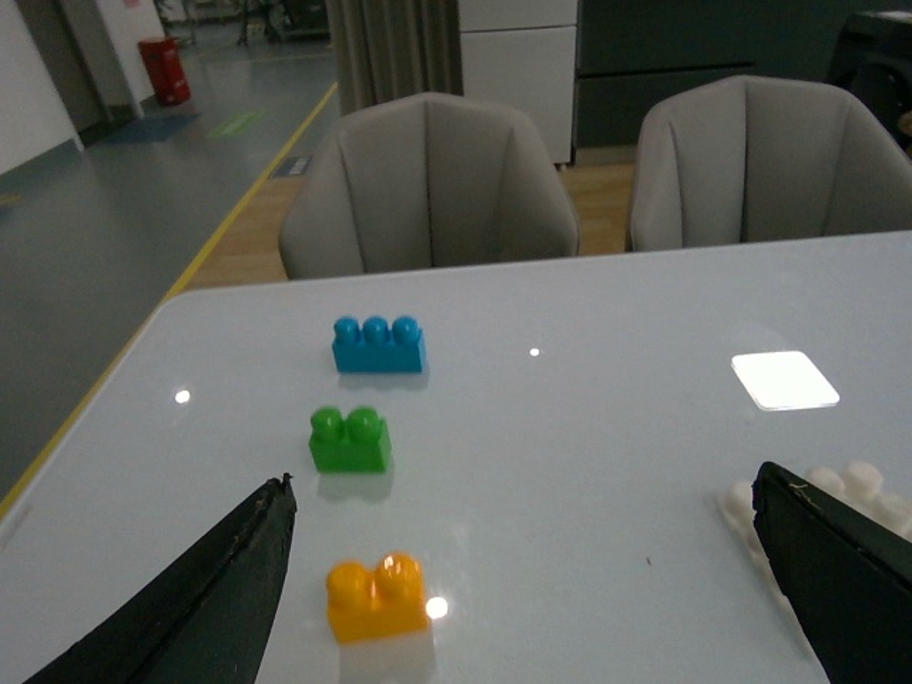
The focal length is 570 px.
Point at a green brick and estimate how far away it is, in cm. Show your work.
Pixel: (352, 445)
Endpoints: (309, 439), (389, 439)
Span in the image = 389 - 309 = 80 px
Actual span ≈ 6.7 cm
Distance = focal length × actual span / span in the image = 570 × 6.7 / 80 = 47.7 cm
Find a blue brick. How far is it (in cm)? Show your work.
Pixel: (372, 348)
Endpoints: (332, 344), (423, 344)
Span in the image = 423 - 332 = 91 px
Actual span ≈ 9.7 cm
Distance = focal length × actual span / span in the image = 570 × 9.7 / 91 = 60.8 cm
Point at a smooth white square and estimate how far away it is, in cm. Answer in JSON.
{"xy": [784, 381], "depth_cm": 56.9}
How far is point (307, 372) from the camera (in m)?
0.628
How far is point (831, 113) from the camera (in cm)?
95.7
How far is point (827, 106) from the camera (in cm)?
95.6
